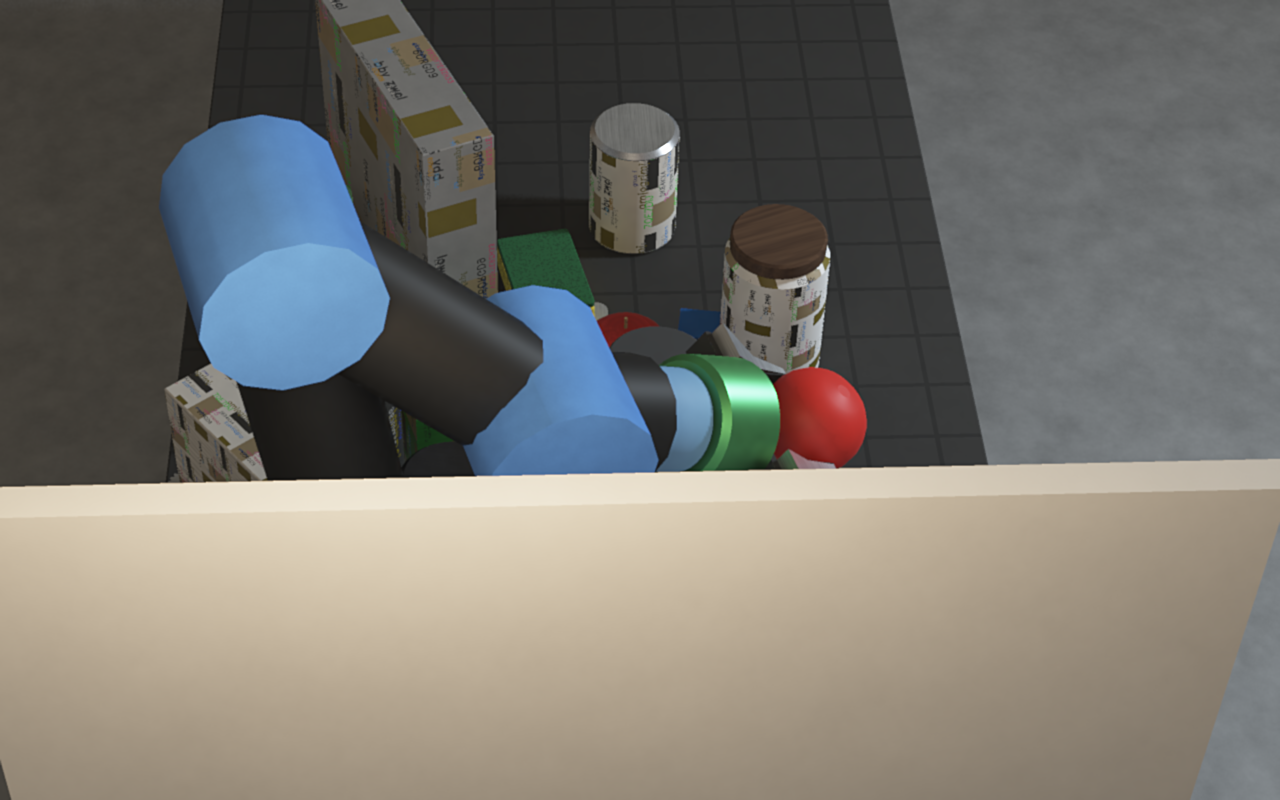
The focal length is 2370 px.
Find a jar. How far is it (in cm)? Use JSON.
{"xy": [777, 284], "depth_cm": 180.7}
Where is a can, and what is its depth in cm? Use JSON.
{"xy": [633, 178], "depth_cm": 194.9}
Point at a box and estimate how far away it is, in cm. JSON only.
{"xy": [408, 139], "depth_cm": 170.6}
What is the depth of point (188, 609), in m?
1.186
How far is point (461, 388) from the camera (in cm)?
128.9
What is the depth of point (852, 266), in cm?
200.9
